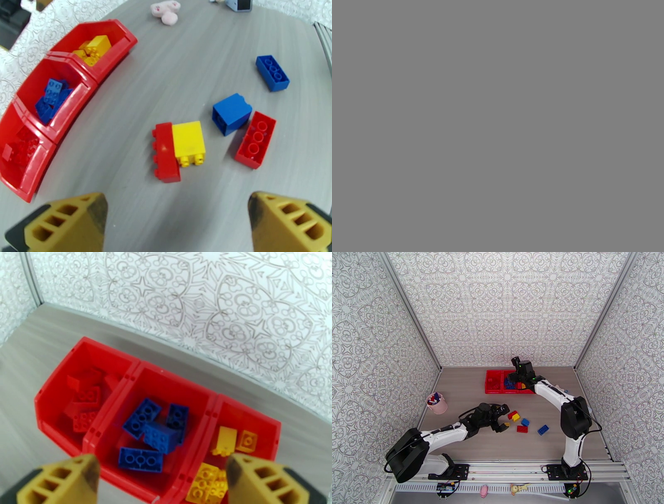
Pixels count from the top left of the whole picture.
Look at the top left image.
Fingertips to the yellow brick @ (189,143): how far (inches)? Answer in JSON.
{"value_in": 3.9}

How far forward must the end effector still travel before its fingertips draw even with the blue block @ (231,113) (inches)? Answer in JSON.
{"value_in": 4.6}

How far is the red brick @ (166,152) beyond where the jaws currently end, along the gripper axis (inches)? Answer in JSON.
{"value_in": 3.5}

